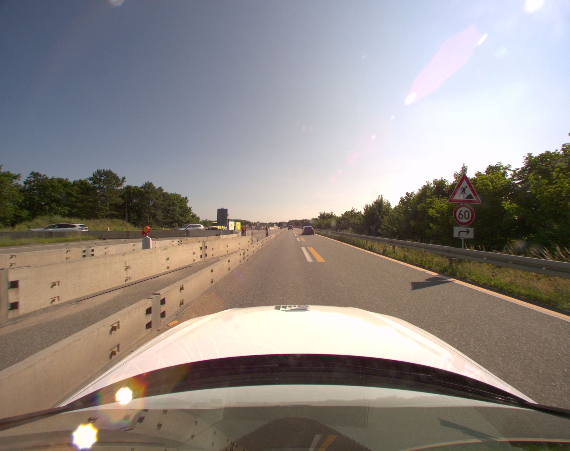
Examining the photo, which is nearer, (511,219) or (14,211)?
(511,219)

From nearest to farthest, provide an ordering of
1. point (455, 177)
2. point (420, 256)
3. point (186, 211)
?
point (420, 256), point (455, 177), point (186, 211)

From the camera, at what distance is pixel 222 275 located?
563 cm

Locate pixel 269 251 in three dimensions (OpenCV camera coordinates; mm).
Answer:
(-1123, 1583, 12390)

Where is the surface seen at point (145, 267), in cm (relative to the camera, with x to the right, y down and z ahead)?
(-413, 121, 611)

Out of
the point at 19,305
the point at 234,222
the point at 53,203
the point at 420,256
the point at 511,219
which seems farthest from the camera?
the point at 234,222

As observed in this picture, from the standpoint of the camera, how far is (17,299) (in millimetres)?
3529

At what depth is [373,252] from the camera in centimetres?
1151

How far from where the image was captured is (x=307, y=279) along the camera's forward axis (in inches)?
233

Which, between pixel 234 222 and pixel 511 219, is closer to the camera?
pixel 511 219

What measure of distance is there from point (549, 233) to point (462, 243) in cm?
521

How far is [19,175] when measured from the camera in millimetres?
37663

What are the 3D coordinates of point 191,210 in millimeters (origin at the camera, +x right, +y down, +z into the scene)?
(-28150, -3877, 61466)

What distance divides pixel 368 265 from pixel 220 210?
2094cm

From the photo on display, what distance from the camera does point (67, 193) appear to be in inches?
1667

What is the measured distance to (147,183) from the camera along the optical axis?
4650cm

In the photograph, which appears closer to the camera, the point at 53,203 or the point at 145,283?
the point at 145,283

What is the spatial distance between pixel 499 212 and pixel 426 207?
5.69m

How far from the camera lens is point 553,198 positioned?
25.0ft

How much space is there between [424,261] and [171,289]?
821 cm

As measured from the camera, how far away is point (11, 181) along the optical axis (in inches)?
1463

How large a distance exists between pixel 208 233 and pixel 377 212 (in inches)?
828

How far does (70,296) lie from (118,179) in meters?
49.3
